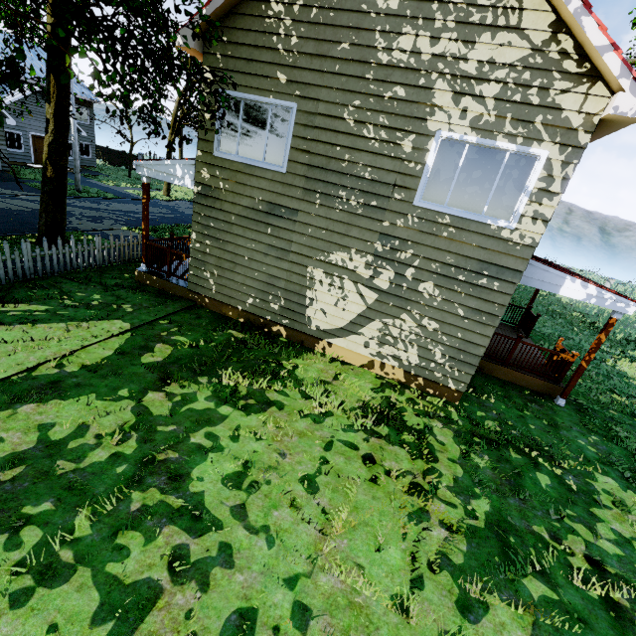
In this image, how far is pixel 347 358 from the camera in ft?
27.4

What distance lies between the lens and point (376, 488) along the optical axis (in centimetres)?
498

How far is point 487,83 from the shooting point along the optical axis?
18.7 ft

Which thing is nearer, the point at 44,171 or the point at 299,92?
the point at 299,92

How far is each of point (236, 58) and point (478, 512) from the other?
9.99 metres

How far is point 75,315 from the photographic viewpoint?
7.46 metres

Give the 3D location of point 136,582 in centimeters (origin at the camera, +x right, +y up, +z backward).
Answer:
(-187, -272, -327)

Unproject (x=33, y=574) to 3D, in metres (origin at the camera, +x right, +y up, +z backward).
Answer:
(-2.82, -2.54, -3.15)

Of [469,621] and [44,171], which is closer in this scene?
[469,621]

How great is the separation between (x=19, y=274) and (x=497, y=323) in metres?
12.0

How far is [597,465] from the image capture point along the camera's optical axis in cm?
663

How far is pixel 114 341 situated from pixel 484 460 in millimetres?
7987

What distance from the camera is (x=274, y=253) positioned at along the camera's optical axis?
8.11 meters

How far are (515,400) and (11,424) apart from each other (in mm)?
10316

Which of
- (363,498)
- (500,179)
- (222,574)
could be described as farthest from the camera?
(500,179)

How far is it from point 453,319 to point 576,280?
351cm

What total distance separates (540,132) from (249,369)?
7.10m

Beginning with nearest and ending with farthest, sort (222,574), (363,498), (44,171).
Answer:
(222,574)
(363,498)
(44,171)

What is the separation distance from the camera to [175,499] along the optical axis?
4.13 metres

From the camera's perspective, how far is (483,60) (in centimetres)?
560

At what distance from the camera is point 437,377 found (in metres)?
7.65

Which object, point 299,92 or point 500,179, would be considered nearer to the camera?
point 500,179

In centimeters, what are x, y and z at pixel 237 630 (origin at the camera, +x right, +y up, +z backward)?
(-79, -306, -311)
